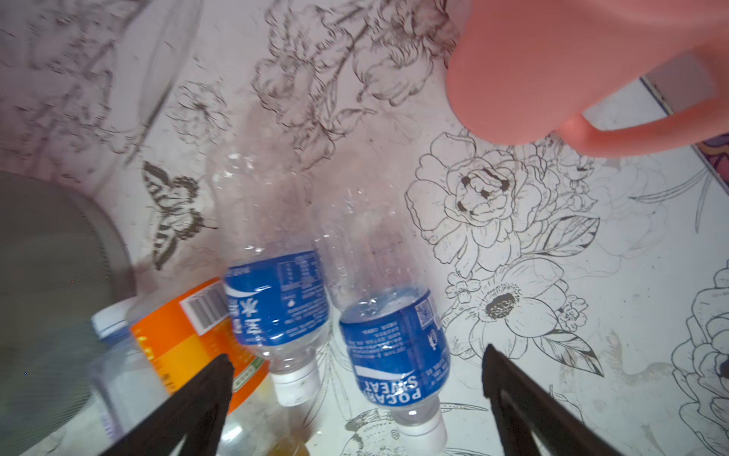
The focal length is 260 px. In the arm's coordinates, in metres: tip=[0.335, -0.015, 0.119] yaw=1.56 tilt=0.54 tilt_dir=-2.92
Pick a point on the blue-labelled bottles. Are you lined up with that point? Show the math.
Blue-labelled bottles: at (395, 347)
Going straight down, the gripper lands at: (372, 325)
Error right in the image ≈ 0.013 m
Error up in the image ≈ -0.011 m
Image right, in the arm's axes = (cos(yaw), sin(yaw)) = (cos(1.56), sin(1.56)) = (0.011, 1.000)
Image up, in the arm's axes = (-sin(yaw), cos(yaw)) = (-1.000, 0.011)
Move = error right × image right + error up × image up = 0.013 × (0.011, 1.000) + (-0.011) × (-1.000, 0.011) = (0.011, 0.013) m
New position = tip + move = (0.335, -0.015) + (0.011, 0.013) = (0.346, -0.002) m
Length of the move = √(0.011² + 0.013²) = 0.017 m
Lined up (within 0.02 m)? 0.017 < 0.02, so yes
